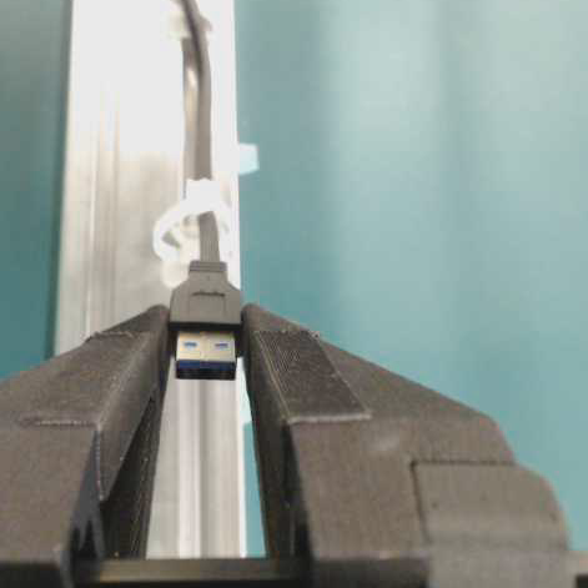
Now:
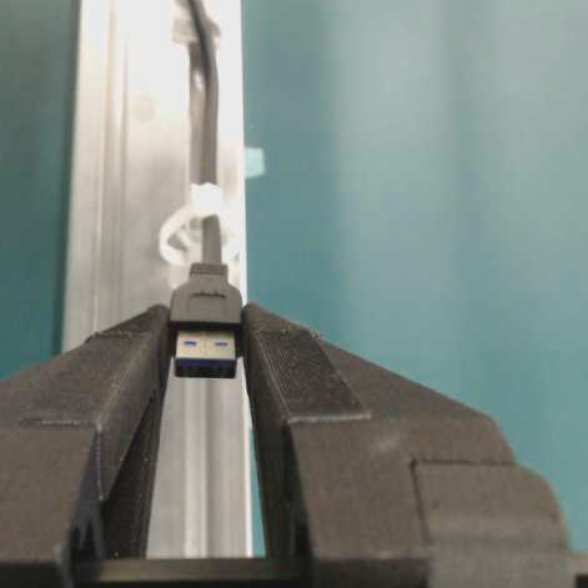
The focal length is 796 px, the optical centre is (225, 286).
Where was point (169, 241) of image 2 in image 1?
[163, 238]
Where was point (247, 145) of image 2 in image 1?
[241, 142]
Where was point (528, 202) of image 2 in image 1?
[523, 198]
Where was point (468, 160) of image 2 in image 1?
[463, 156]
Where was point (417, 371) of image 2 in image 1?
[412, 368]
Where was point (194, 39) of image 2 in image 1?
[187, 35]
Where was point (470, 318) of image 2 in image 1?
[465, 315]
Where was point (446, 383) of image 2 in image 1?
[441, 380]
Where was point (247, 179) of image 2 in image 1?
[241, 176]
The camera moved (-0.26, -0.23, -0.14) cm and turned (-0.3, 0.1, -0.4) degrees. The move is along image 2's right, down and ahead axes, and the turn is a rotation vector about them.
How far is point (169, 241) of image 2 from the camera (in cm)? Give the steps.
Same point in image 1: (163, 238)
Lens distortion: small
Corrected for the turn = (163, 238) rotated by (0.3, -0.1, 0.4) degrees = (162, 233)
Shift in y = 233 − 241 = -8 px, too small to triangulate
Estimated depth ≈ 25.8 cm
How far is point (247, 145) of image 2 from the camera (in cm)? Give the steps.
Same point in image 1: (241, 142)
Lens distortion: small
Corrected for the turn = (241, 142) rotated by (0.3, -0.1, 0.4) degrees = (241, 138)
Shift in y = 138 − 145 = -7 px, too small to triangulate
Estimated depth ≈ 31.0 cm
